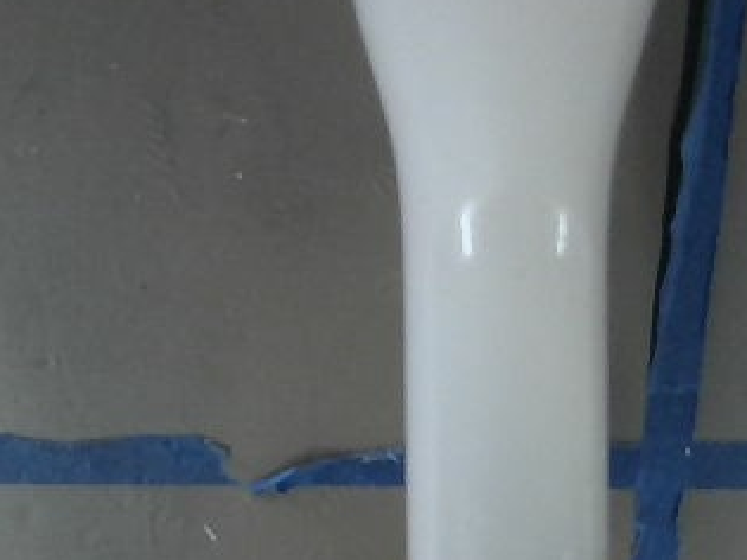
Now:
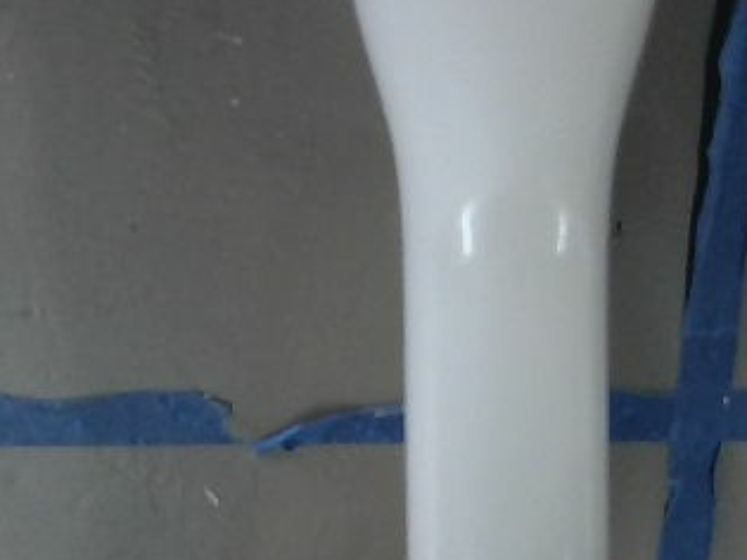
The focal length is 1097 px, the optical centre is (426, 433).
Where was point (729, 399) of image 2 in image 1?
[690, 450]
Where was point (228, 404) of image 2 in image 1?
[227, 448]
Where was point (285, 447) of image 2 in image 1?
[279, 488]
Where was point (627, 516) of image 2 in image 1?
hidden
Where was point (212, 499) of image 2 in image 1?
[210, 535]
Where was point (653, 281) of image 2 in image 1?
[621, 342]
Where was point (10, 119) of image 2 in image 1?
[33, 188]
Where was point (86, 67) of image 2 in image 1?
[104, 142]
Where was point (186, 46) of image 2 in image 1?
[195, 125]
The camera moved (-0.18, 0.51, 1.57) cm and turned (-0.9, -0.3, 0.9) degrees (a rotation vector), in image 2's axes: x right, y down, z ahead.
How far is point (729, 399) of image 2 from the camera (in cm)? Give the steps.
In image 1: (690, 450)
Lens distortion: small
Without the rotation = (690, 450) rotated by (0.9, 0.3, -0.9) degrees = (696, 429)
Shift in x = 696 - 729 = -33 px
Pixels from centre = 696 - 426 = 270 px
Depth = (focal length * move right - pixels from centre * move ahead) / shift = (1097 * (-0.18) - 270 * 1.57) / (-33) = (-197.46 - 423.9) / (-33) = -621.36 / (-33) = 18.8 cm
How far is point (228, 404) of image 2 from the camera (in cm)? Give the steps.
In image 1: (227, 448)
Lens distortion: small
Without the rotation = (227, 448) rotated by (0.9, 0.3, -0.9) degrees = (233, 434)
Shift in y = 434 - 404 = 30 px
Pixels from centre = 434 - 433 = 1 px
Depth = (focal length * move down - pixels from centre * move ahead) / shift = (1097 * 0.51 - 1 * 1.57) / 30 = (559.47 - 1.57) / 30 = 557.9 / 30 = 18.6 cm
